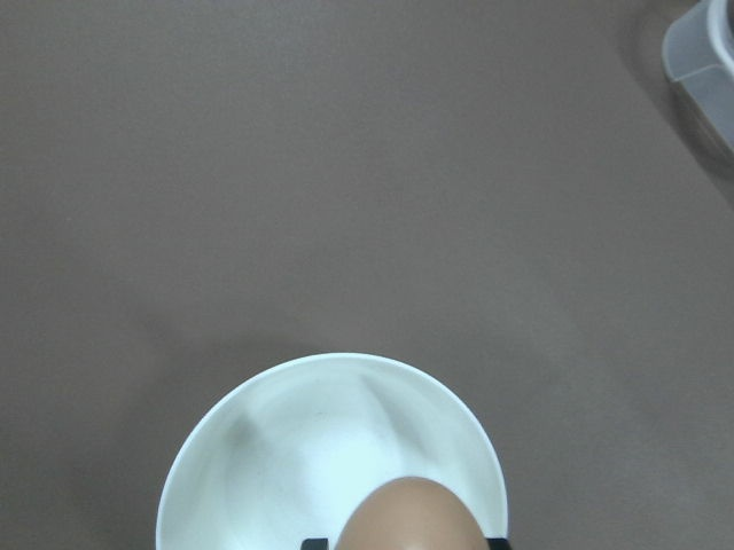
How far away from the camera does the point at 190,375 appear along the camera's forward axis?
21.7 centimetres

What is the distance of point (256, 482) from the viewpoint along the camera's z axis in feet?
0.70

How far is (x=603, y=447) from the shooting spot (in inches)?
9.72

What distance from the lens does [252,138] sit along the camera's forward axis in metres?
0.23

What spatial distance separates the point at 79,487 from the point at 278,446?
7.8 centimetres

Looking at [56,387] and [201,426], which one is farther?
[56,387]

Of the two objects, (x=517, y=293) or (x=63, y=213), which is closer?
(x=63, y=213)

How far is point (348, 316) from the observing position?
0.23 meters

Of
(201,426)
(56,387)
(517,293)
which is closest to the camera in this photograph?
(201,426)

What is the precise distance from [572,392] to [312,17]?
8.01 inches

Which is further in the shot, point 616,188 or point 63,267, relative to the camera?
point 616,188

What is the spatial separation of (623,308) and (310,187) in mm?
156

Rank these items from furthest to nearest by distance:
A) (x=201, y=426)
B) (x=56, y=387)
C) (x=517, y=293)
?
(x=517, y=293)
(x=56, y=387)
(x=201, y=426)

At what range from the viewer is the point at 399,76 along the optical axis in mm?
236

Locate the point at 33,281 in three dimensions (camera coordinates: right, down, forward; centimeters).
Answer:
(-13.1, 0.1, 20.8)

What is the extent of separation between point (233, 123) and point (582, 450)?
0.698 feet

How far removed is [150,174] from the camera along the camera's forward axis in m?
0.22

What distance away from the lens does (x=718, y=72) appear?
0.23m

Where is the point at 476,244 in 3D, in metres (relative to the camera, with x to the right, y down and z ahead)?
(0.049, -0.015, 0.240)

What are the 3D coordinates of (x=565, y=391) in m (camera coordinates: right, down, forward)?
(0.091, 0.052, 0.245)

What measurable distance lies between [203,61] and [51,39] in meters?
0.06

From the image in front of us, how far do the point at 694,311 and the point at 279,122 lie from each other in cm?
21.4

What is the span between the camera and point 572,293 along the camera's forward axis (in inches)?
9.71
